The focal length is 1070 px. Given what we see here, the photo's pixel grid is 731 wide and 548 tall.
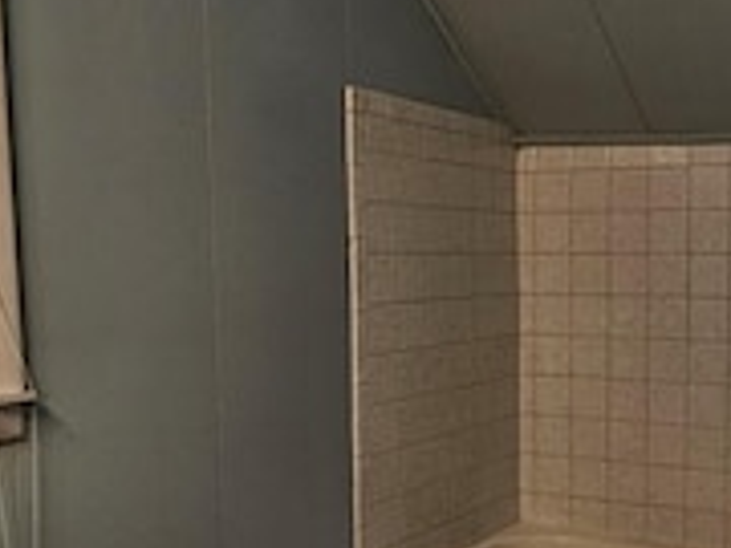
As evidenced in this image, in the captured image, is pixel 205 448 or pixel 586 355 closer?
pixel 205 448

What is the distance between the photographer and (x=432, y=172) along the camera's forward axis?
2.66m

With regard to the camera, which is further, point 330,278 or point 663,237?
point 663,237

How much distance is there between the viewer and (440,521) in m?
2.73

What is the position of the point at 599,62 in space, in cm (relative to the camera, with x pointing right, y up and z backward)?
(58, 52, -259)

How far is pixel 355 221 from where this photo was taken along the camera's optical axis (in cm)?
243

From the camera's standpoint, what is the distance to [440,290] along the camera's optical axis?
8.86 ft

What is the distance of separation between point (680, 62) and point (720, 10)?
0.21 meters

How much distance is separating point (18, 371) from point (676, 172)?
1735mm

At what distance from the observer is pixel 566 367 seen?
298 cm

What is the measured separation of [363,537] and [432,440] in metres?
0.33

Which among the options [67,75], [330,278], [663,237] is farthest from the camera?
[663,237]

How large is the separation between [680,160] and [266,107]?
117cm

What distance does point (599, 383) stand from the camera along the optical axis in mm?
2929

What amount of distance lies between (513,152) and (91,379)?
1501 millimetres

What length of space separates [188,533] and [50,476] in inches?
12.8

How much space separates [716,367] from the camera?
2740mm

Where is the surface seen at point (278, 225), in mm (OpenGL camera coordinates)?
(-155, 95, -2238)

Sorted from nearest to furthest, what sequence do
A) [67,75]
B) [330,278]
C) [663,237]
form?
1. [67,75]
2. [330,278]
3. [663,237]

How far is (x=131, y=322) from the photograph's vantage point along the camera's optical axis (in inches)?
77.3

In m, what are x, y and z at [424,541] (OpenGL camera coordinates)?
(0.16, -0.67, -2.67)

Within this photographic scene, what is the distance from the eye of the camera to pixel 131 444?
1.96 metres

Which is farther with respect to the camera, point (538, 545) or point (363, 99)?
point (538, 545)
